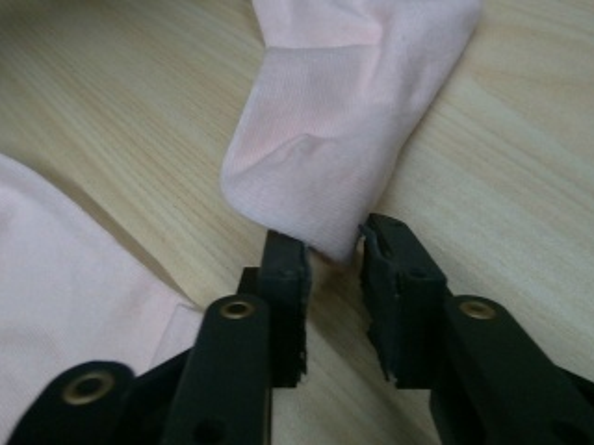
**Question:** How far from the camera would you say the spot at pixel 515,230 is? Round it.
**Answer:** ~11 cm

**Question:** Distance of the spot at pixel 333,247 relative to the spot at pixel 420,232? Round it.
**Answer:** ~4 cm

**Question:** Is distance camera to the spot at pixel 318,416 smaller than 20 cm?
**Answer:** yes

